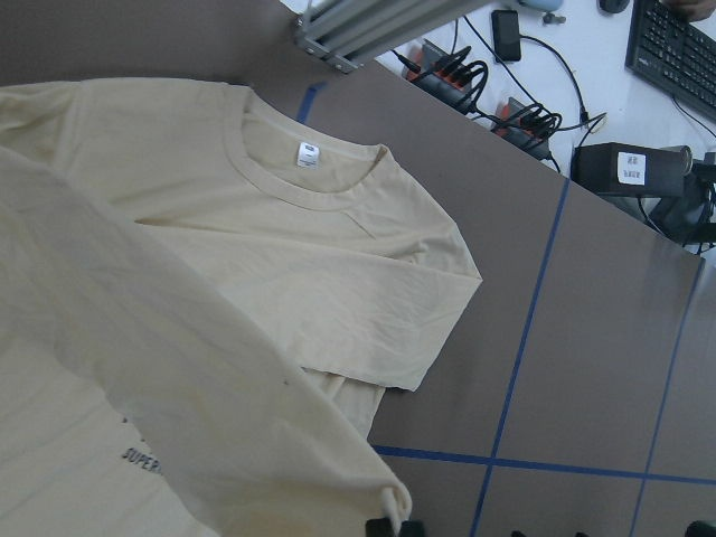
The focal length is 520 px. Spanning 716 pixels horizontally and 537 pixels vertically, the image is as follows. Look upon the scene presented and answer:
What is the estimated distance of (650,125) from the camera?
39.28 inches

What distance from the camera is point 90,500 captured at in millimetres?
428

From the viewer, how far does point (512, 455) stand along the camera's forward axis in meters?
0.71

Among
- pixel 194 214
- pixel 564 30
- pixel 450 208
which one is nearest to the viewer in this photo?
pixel 194 214

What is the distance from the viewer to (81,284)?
26.6cm

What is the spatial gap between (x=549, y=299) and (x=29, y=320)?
61.4 centimetres

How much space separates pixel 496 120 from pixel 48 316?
606 millimetres

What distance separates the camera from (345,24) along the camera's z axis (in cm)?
43.6

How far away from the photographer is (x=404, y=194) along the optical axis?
57.6 cm

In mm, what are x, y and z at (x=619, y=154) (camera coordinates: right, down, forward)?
(424, -190, 845)

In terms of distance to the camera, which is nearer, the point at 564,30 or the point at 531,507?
the point at 531,507

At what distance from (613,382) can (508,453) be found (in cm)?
24.7

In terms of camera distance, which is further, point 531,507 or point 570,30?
point 570,30

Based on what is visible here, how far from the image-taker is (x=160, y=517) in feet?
1.50

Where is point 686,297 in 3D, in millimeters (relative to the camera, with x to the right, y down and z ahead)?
(588, 46, 931)

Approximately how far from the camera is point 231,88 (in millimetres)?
464

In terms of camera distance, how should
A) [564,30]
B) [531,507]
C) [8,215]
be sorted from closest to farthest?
[8,215] → [531,507] → [564,30]

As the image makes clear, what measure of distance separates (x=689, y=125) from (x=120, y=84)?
1108 mm

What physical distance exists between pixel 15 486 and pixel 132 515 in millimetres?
96

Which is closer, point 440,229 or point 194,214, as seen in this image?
point 194,214

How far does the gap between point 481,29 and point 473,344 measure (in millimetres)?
449

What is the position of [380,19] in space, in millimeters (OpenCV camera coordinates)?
(18, -202, 417)

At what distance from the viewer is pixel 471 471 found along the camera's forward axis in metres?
0.67
